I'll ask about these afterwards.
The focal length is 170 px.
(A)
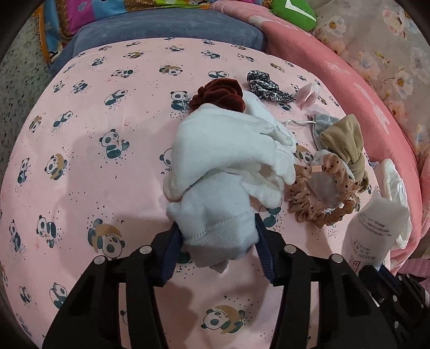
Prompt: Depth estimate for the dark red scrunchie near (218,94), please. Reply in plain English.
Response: It's 124 millimetres away.

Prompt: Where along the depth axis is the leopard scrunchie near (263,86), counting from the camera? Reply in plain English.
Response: 190 millimetres or so.

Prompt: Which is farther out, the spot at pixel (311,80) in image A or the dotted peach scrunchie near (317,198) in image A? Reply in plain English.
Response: It's the spot at pixel (311,80) in image A.

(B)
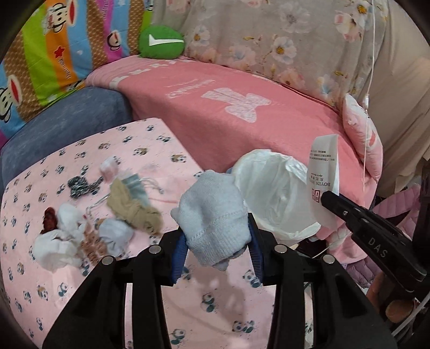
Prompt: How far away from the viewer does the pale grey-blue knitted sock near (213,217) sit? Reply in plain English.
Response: That's 99 millimetres.

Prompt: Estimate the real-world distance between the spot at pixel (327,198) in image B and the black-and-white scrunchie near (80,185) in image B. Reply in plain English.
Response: That's roughly 408 millimetres.

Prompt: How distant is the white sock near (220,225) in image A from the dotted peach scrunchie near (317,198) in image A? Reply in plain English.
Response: 119 millimetres or so.

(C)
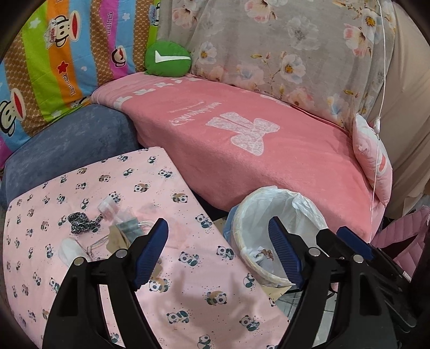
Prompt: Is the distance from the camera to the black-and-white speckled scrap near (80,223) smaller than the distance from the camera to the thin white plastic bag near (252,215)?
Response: yes

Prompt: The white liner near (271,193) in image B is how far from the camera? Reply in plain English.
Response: About 514 millimetres from the camera.

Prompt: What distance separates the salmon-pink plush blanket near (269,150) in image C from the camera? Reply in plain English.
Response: It's about 485 millimetres away.

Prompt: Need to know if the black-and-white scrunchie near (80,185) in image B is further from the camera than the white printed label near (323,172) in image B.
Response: yes

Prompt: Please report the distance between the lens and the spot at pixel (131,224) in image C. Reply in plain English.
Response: 262 millimetres or so.

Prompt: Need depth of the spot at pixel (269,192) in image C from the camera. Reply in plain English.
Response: It's roughly 402 millimetres from the lens.

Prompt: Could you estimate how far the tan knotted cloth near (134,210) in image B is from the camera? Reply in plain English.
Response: Approximately 228 millimetres.

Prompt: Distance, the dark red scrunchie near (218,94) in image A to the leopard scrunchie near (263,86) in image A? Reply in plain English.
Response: That's roughly 104 millimetres.

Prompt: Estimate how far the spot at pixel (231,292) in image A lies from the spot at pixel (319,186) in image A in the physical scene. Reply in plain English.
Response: ~127 millimetres

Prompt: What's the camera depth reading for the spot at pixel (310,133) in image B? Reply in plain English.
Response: The depth is 516 millimetres.

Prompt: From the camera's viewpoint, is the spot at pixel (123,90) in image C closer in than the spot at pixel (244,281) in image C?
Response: no

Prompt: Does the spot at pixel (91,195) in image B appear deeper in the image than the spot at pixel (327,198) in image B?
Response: yes

